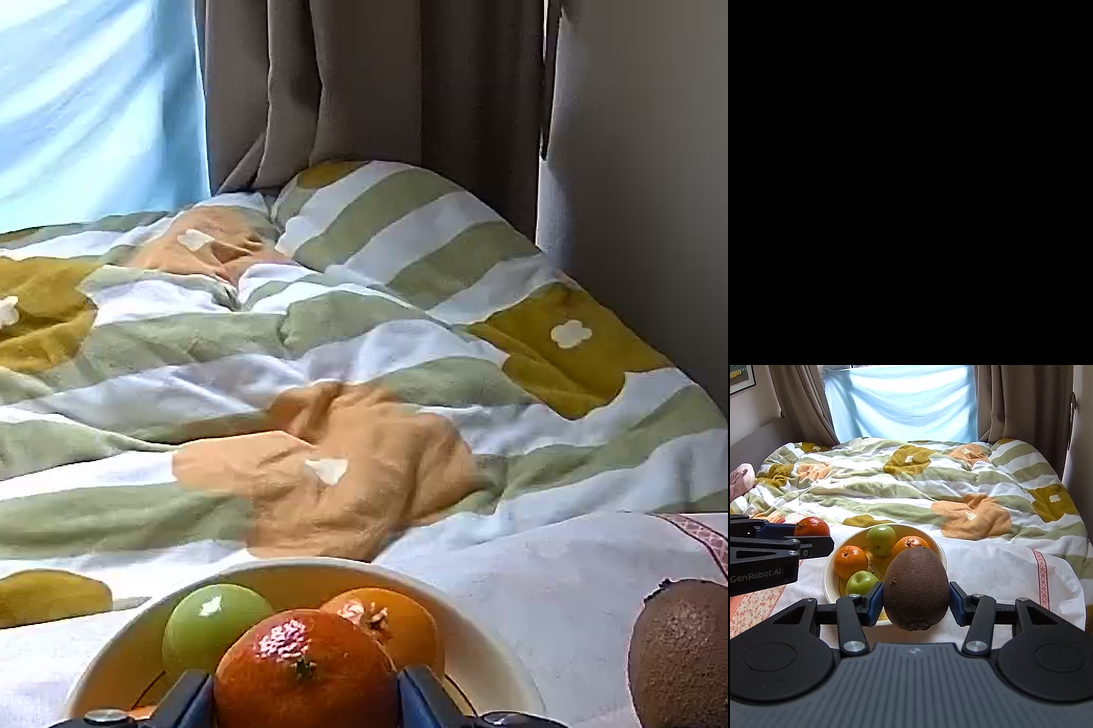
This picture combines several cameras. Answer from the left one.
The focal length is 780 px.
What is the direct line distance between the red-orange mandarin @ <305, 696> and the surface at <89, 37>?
Close to 1.424 metres.
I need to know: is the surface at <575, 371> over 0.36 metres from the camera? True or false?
True.
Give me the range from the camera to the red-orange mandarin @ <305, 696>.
I'd estimate 0.127 metres.
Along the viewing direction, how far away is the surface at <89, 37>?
I'd say 1.290 metres.
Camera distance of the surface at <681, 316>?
Depth: 1.141 metres.
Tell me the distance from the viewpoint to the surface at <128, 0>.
I'd estimate 1.280 metres.
